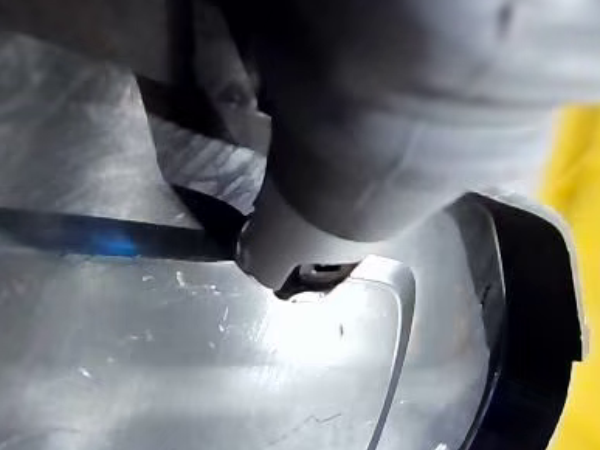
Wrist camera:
Measured in 3D, the distance from the point at (53,95) to the point at (385,342) is 13.4 cm.
The depth at the point at (53,95) is 13.0 cm.
The actual distance between the point at (289,109) and the point at (65,84) is close to 7.3 cm.
From where the picture was taken, the point at (289,109) is about 10.1 cm away.
The estimated depth of the point at (174,384) from the camera is 13.1 cm.
